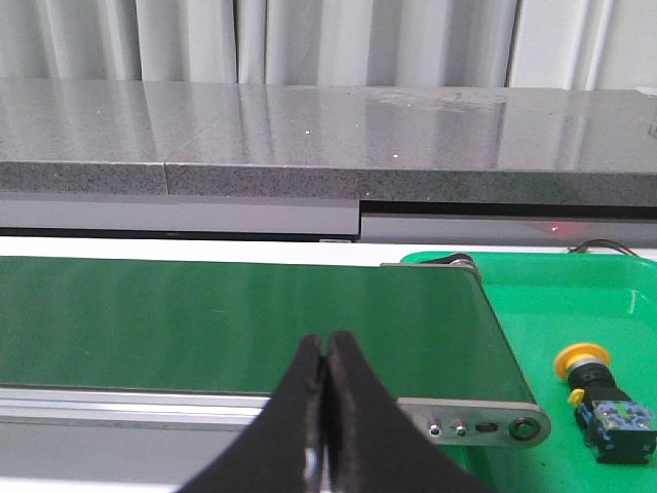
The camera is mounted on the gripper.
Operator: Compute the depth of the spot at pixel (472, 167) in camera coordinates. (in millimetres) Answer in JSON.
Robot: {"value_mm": 567}
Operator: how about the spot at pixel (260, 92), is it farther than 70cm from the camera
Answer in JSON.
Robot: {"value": true}
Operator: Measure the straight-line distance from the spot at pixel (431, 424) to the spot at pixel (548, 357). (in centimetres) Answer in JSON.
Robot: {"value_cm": 19.3}
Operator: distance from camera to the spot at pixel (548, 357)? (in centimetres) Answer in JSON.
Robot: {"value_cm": 41.5}
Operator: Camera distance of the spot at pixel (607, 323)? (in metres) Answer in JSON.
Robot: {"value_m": 0.461}
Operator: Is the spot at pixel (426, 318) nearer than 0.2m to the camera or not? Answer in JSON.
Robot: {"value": false}
